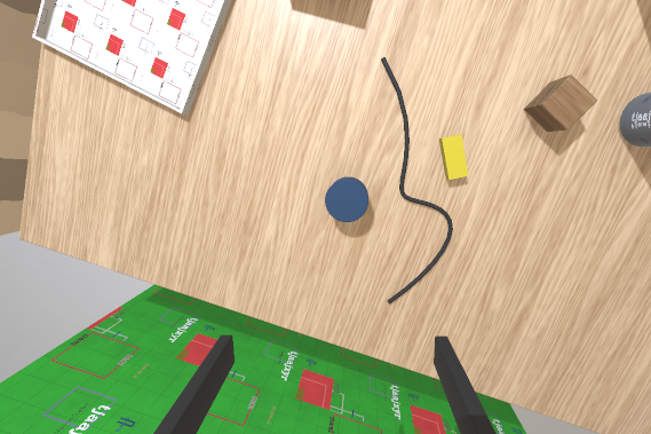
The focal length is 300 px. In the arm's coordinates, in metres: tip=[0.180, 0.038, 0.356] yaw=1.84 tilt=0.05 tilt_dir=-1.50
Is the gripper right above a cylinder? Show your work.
Cylinder: pixel (347, 199)
Spot straight below the gripper: (356, 208)
Offset right in the picture ≈ -0.013 m
Offset up in the picture ≈ 0.011 m
Picture right, in the arm's axes = (cos(yaw), sin(yaw)) = (cos(1.84), sin(1.84)) = (-0.266, 0.964)
Picture up, in the arm's axes = (-sin(yaw), cos(yaw)) = (-0.964, -0.266)
Move = offset right · picture right + offset up · picture up = -0.013 · (-0.266, 0.964) + 0.011 · (-0.964, -0.266) = (-0.007, -0.015) m
Goal = tip + move = (0.180, 0.038) + (-0.007, -0.015) = (0.173, 0.023) m
Distance to move = √((-0.007)² + (-0.015)²) = 0.017 m
Lined up (within 0.02 m)? 0.017 < 0.02, so yes
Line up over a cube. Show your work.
Cube: pixel (561, 104)
Spot straight below the gripper: (356, 208)
Offset right in the picture ≈ 0.233 m
Offset up in the picture ≈ 0.125 m
Picture right, in the arm's axes = (cos(yaw), sin(yaw)) = (cos(1.84), sin(1.84)) = (-0.266, 0.964)
Picture up, in the arm's axes = (-sin(yaw), cos(yaw)) = (-0.964, -0.266)
Move = offset right · picture right + offset up · picture up = 0.233 · (-0.266, 0.964) + 0.125 · (-0.964, -0.266) = (-0.182, 0.191) m
Goal = tip + move = (0.180, 0.038) + (-0.182, 0.191) = (-0.002, 0.229) m
Distance to move = √((-0.182)² + 0.191²) = 0.264 m
Lined up before the move (within 0.02 m)? 0.264 ≥ 0.02, so no
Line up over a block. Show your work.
Block: pixel (453, 157)
Spot straight below the gripper: (356, 208)
Offset right in the picture ≈ 0.123 m
Offset up in the picture ≈ 0.063 m
Picture right, in the arm's axes = (cos(yaw), sin(yaw)) = (cos(1.84), sin(1.84)) = (-0.266, 0.964)
Picture up, in the arm's axes = (-sin(yaw), cos(yaw)) = (-0.964, -0.266)
Move = offset right · picture right + offset up · picture up = 0.123 · (-0.266, 0.964) + 0.063 · (-0.964, -0.266) = (-0.093, 0.102) m
Goal = tip + move = (0.180, 0.038) + (-0.093, 0.102) = (0.087, 0.140) m
Distance to move = √((-0.093)² + 0.102²) = 0.138 m
Lined up before the move (within 0.02 m)? 0.138 ≥ 0.02, so no
